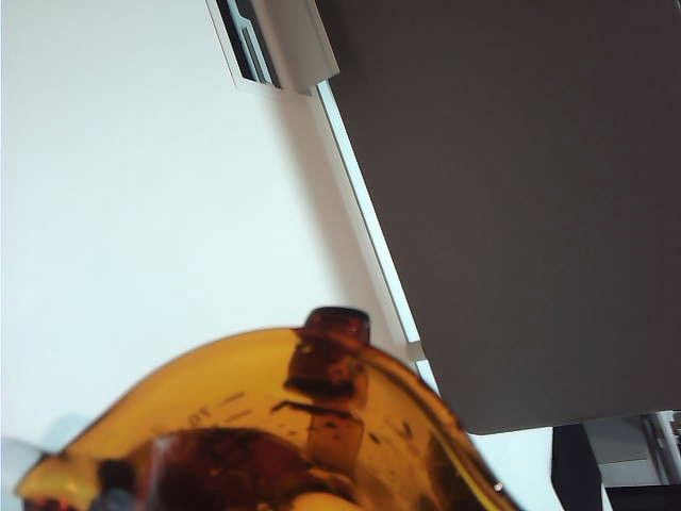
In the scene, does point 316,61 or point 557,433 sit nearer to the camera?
point 316,61

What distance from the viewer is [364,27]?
516 millimetres

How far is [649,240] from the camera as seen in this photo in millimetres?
407

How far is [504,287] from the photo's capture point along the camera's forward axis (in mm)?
476

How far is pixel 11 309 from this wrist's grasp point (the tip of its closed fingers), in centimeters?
20.4

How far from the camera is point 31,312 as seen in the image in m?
0.240

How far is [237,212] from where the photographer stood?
1.282ft

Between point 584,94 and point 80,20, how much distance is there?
0.393 metres

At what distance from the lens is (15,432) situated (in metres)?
0.217

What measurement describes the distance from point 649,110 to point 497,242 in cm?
16.4

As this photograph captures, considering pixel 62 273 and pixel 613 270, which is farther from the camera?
pixel 613 270

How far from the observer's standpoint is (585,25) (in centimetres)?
41.0

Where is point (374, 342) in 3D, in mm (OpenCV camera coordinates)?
(28, 92, 502)

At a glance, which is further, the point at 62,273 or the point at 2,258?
the point at 62,273

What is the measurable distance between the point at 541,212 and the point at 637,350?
0.146 m

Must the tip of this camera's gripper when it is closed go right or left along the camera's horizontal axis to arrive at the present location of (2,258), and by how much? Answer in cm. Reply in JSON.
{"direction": "left", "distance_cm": 15.9}

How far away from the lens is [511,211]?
0.462 m

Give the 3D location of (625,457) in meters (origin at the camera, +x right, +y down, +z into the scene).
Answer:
(1.644, 1.200, 2.864)

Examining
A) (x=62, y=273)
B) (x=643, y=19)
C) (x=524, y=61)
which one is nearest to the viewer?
(x=62, y=273)

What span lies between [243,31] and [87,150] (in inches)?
9.95

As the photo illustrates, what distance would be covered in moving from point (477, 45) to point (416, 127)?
0.306 ft

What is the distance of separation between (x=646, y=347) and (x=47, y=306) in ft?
1.474

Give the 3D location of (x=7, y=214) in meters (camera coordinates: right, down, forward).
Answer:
(-0.171, -0.020, 0.245)

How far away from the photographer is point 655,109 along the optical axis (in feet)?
1.285

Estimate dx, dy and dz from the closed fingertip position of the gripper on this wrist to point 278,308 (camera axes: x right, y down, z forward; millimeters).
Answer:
(-47, 7, 299)

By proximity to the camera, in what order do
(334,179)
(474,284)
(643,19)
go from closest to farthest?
(643,19) < (474,284) < (334,179)

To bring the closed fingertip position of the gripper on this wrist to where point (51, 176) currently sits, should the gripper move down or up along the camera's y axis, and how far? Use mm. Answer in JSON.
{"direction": "up", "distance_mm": 80}
